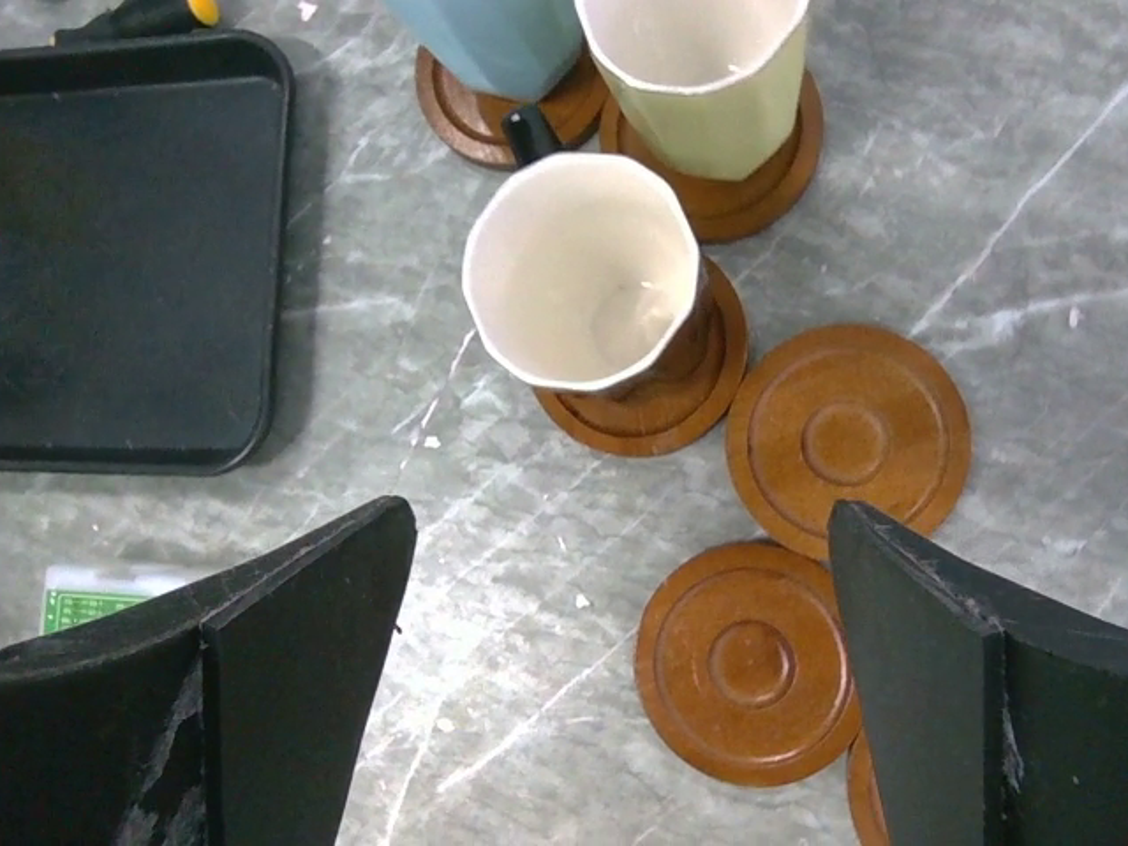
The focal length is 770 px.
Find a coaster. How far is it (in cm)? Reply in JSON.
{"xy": [742, 668], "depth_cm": 35.4}
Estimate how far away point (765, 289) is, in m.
0.372
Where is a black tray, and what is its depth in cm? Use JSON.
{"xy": [83, 365], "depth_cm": 43.7}
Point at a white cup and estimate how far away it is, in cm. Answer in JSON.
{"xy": [582, 282], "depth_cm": 33.8}
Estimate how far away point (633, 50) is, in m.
0.278
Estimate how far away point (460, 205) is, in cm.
40.4
